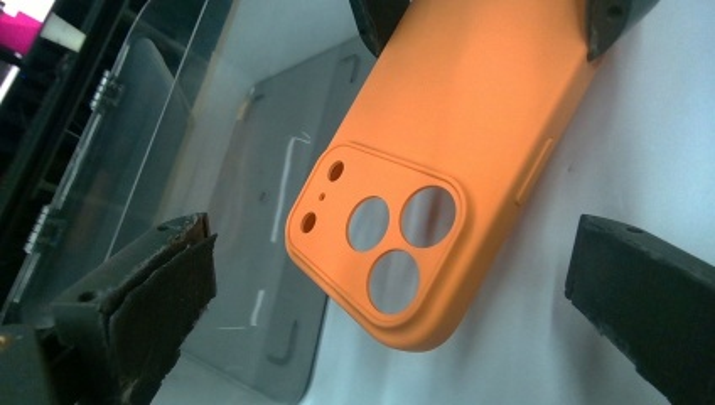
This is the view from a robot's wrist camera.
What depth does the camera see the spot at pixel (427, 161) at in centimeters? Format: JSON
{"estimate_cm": 10.6}
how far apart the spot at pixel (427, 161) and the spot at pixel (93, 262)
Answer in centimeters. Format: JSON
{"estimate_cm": 26.1}
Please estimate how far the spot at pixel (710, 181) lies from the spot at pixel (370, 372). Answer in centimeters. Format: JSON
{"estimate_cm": 13.4}
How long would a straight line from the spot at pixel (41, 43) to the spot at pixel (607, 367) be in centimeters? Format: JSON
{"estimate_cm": 152.5}
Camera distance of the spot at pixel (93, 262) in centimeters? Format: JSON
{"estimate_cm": 25.6}
